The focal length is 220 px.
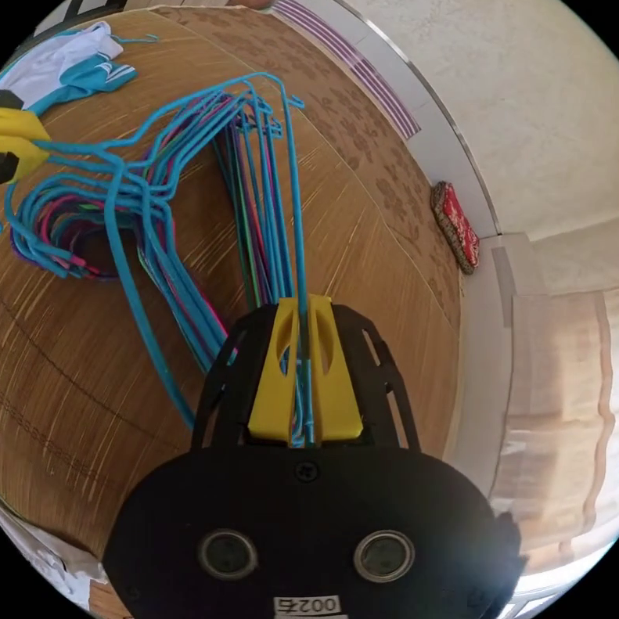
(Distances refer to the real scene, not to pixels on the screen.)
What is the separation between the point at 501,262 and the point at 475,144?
1.049 metres

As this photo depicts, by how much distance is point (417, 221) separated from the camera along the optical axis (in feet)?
3.564

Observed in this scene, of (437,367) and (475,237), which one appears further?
(475,237)

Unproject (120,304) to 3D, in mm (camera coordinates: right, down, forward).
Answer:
(-265, -4, 240)

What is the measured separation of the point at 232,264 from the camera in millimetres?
349

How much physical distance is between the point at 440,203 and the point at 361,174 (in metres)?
1.022

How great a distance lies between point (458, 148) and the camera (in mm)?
1266

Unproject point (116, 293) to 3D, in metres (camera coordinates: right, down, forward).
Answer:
(-0.272, -0.020, 0.237)

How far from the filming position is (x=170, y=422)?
26.0 centimetres

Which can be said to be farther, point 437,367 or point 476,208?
point 476,208

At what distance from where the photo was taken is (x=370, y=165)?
83.2 centimetres

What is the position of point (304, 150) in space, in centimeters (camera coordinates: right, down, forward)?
(-1.3, -47.3, 55.3)

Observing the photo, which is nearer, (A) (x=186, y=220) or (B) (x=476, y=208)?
(A) (x=186, y=220)

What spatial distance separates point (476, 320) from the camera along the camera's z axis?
134.7 cm

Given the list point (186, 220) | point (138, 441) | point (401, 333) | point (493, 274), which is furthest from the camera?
point (493, 274)

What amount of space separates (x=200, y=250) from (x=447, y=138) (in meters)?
2.058

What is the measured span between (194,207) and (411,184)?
1.378m

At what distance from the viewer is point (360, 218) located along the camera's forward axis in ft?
2.216

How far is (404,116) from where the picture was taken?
1226mm

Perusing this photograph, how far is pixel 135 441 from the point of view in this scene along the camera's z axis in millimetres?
219

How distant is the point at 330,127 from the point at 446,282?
43.52 inches

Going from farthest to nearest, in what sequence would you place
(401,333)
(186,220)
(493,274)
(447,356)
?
(493,274) → (447,356) → (401,333) → (186,220)

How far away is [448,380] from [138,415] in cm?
130.3
